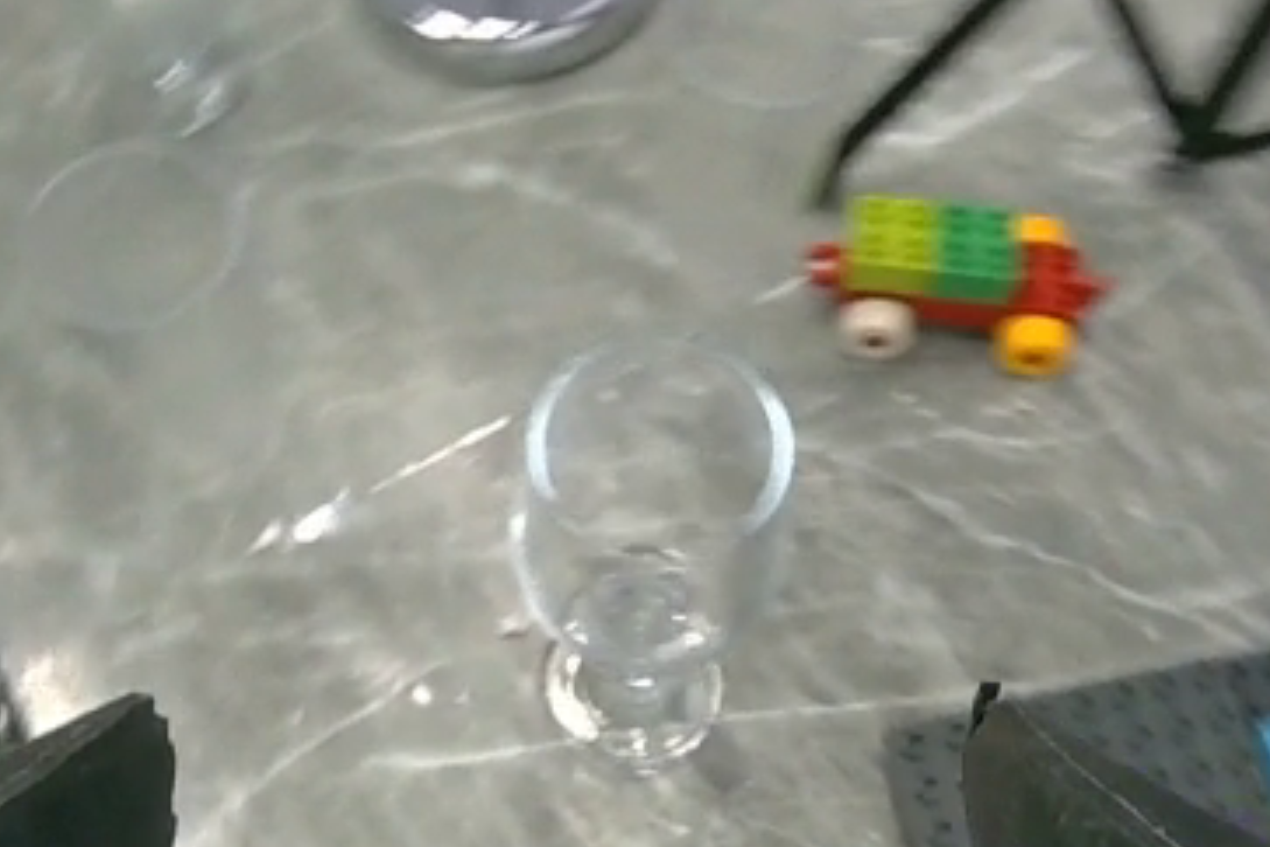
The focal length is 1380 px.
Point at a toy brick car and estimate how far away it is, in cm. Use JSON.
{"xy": [918, 264], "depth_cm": 52.8}
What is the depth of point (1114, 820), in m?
0.106
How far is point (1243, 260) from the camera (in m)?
0.586
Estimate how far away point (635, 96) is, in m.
0.614
